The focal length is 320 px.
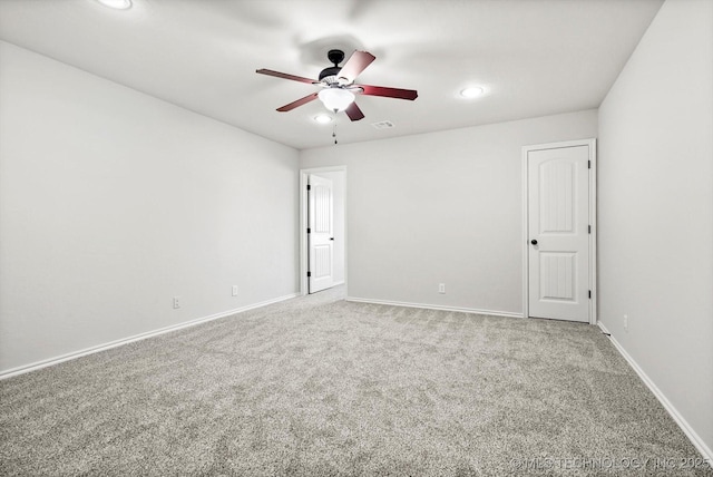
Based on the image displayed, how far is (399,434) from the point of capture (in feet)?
5.48

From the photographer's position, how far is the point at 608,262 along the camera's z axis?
3191 mm

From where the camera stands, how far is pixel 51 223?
2.58 m

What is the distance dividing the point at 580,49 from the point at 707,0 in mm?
1014

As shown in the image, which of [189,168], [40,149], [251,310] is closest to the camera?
[40,149]

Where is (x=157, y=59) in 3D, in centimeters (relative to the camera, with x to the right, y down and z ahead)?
(-159, -143, 259)

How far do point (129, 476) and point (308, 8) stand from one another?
2586 millimetres

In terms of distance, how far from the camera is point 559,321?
3799 mm

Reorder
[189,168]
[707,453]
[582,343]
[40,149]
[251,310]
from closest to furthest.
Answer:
1. [707,453]
2. [40,149]
3. [582,343]
4. [189,168]
5. [251,310]

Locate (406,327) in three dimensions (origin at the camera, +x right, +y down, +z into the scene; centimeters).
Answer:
(55, 98, 360)

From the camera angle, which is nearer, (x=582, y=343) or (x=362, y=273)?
(x=582, y=343)

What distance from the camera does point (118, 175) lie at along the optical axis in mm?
3021

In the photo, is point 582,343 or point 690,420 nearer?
point 690,420

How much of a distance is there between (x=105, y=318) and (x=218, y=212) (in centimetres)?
163

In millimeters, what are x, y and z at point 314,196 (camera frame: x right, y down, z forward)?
(-718, -718, 5582)

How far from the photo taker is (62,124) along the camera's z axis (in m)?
2.65

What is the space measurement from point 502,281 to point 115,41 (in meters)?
4.44

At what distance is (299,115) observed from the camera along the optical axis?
3805 millimetres

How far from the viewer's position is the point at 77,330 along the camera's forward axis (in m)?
2.74

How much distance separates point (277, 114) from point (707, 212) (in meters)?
3.65

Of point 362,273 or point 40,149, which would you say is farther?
point 362,273

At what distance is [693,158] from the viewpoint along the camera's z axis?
63.2 inches

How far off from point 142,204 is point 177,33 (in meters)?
1.69
